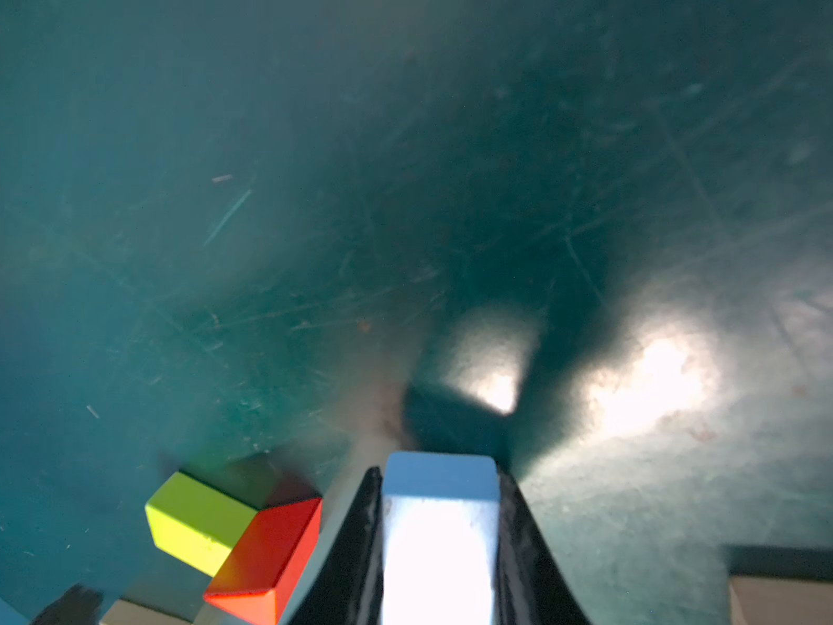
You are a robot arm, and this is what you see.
[request] Vector, fingertips to the red triangle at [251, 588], camera axes x right, y down, z forward, metres.
[reply] (-0.056, 0.028, 0.012)
